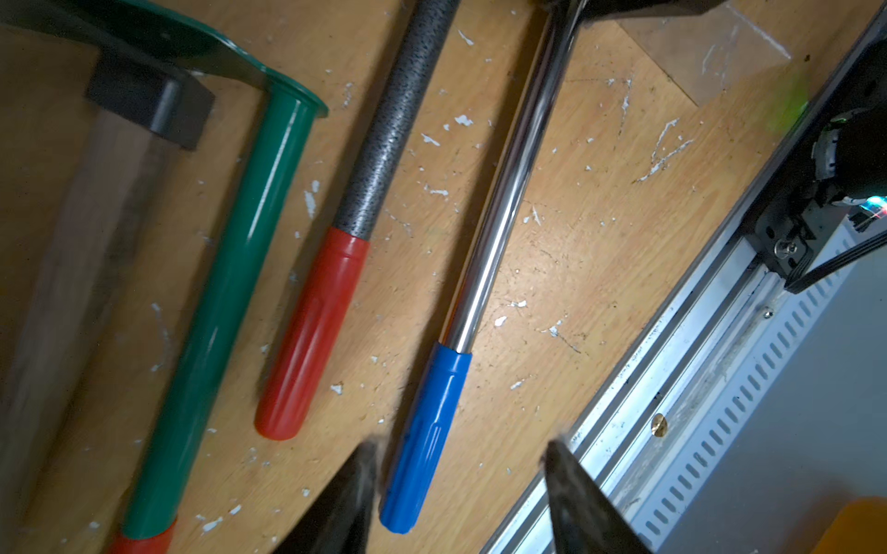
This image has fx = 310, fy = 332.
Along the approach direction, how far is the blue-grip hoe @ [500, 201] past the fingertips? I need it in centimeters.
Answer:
12.3 cm
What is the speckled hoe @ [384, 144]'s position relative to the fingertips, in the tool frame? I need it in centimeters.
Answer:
3.4 cm left; 7.4 cm up; 11.1 cm forward
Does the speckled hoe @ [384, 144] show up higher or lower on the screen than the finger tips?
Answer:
Higher
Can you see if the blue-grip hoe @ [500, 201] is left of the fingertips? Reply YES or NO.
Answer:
NO
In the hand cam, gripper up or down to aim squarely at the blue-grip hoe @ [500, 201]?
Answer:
Up
